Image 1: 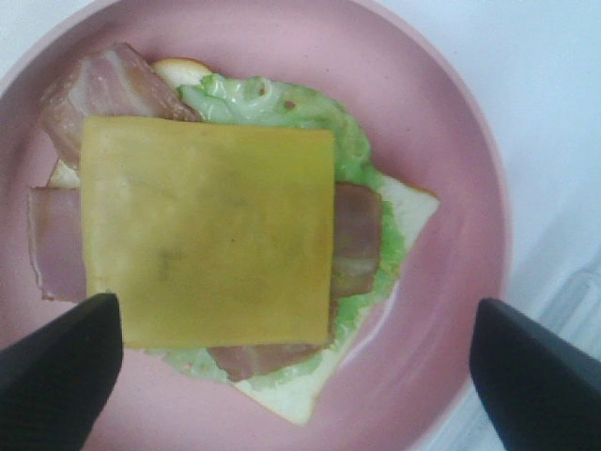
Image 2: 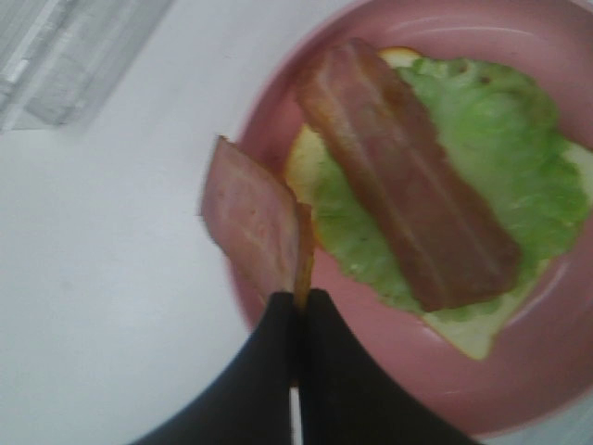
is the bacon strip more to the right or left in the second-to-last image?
left
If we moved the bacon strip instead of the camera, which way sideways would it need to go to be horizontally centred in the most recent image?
left
